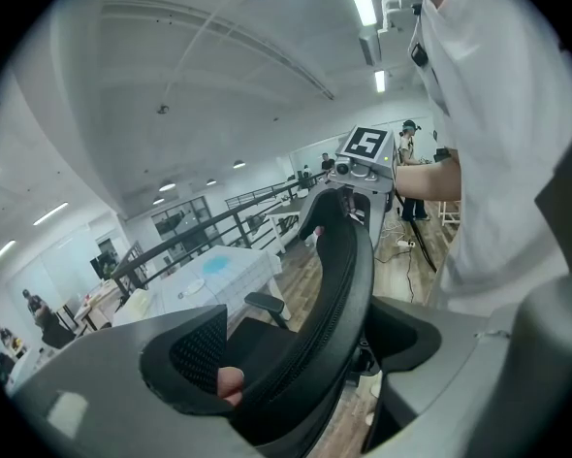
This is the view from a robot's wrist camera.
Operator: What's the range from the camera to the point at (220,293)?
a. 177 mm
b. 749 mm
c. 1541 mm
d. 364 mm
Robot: b
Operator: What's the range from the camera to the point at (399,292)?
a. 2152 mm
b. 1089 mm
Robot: b
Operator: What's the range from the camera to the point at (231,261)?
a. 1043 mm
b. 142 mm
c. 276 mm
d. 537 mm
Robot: a
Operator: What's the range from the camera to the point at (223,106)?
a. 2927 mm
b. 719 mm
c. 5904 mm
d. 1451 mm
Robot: a
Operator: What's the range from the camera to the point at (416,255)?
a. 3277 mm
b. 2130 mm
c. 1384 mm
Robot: c
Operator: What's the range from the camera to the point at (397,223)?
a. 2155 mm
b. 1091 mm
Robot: a
